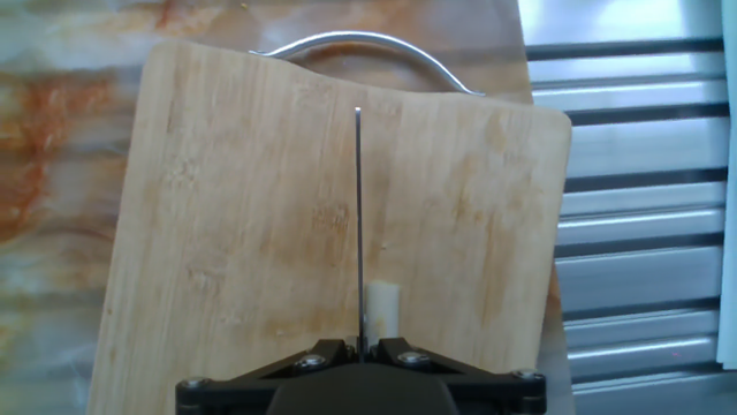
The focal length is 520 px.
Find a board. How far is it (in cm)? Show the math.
Location: (234, 283)
Edge pixels: (117, 224), (546, 294)
Size in pixels = sqrt((546 - 117)^2 + (294 - 224)^2) = 435 px
True size: about 23.5 cm
Distance from the camera = focal length * true size / size in pixels = 520 * 23.5 / 435 = 28.1 cm
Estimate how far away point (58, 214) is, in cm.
28.4
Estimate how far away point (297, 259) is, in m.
0.280
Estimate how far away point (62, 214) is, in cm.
28.4
